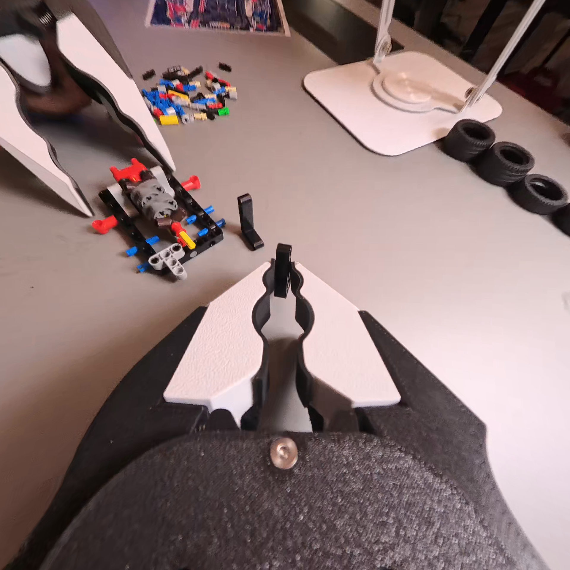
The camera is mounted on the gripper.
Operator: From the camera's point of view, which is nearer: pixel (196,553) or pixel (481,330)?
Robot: pixel (196,553)
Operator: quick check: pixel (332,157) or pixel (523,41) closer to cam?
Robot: pixel (332,157)
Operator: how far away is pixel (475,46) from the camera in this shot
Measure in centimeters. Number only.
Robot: 135.4
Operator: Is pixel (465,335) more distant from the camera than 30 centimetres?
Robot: no
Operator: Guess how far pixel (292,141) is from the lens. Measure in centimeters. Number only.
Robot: 25.1
